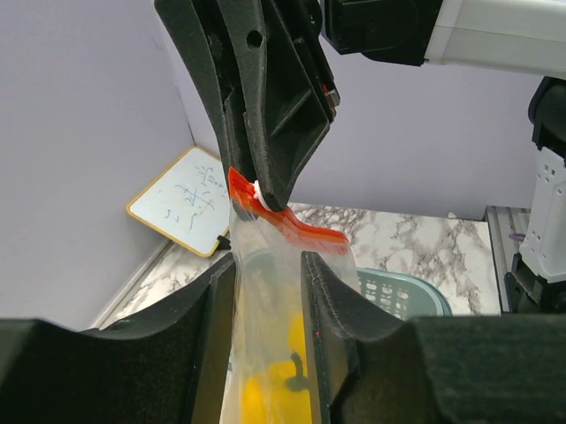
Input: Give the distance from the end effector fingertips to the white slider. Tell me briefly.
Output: 3 cm.
